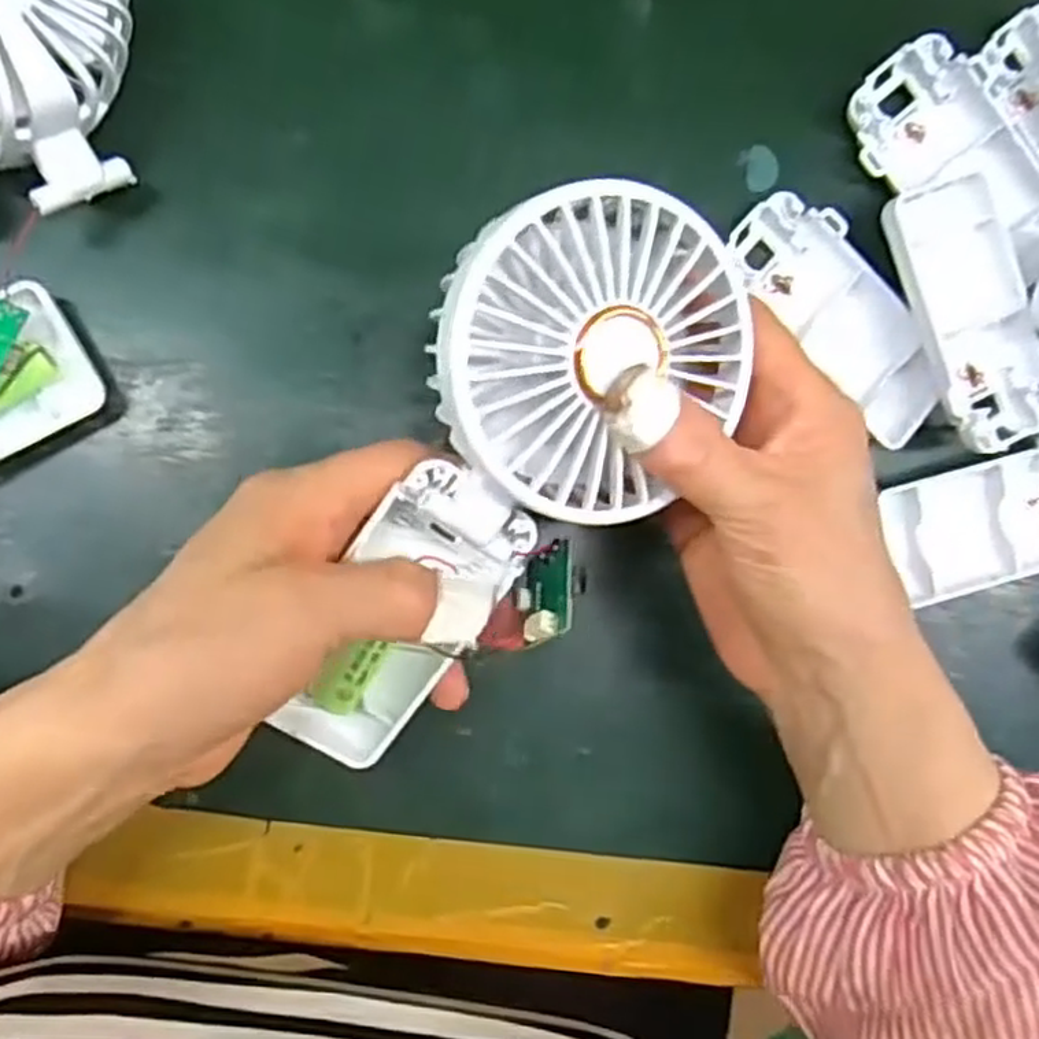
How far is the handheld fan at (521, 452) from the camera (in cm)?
24.5
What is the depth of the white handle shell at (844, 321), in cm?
31.9
